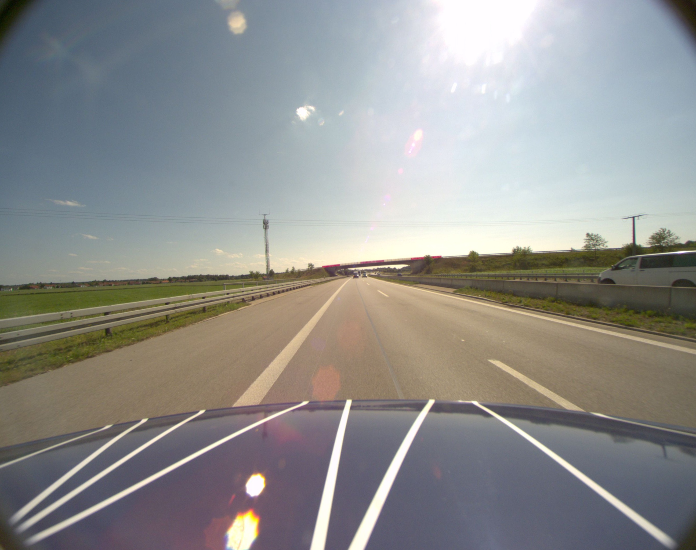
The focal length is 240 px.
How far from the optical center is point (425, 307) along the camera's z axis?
37.0 ft

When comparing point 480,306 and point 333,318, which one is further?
point 480,306

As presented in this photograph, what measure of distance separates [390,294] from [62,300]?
7351cm

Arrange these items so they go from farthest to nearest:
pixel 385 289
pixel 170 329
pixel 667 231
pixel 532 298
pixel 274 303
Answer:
pixel 667 231 > pixel 385 289 > pixel 274 303 > pixel 532 298 > pixel 170 329

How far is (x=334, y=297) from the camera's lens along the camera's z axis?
1703 centimetres

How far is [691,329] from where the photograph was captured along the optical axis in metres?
5.65

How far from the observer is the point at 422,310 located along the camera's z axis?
1039cm

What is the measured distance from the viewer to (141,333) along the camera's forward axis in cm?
729

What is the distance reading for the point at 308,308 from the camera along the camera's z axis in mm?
12260

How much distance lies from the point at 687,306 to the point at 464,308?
5.70 meters

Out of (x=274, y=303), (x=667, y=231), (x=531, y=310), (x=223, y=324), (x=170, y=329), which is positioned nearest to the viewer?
(x=170, y=329)

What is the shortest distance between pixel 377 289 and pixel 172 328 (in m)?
17.6

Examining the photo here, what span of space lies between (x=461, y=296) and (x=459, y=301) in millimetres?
2553

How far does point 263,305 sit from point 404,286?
17690mm

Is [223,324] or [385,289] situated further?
[385,289]

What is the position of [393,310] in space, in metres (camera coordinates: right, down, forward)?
(1.95, 1.42, 10.80)

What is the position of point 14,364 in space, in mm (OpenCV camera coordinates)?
(-6856, 1768, 5006)

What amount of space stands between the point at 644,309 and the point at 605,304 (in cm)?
105

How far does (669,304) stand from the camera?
643 cm

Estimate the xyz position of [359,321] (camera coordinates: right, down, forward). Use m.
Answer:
(0.35, 1.54, 8.57)

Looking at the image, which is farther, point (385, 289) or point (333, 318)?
point (385, 289)

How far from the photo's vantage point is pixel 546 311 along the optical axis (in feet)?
29.6

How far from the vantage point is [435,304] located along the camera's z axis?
12.2m
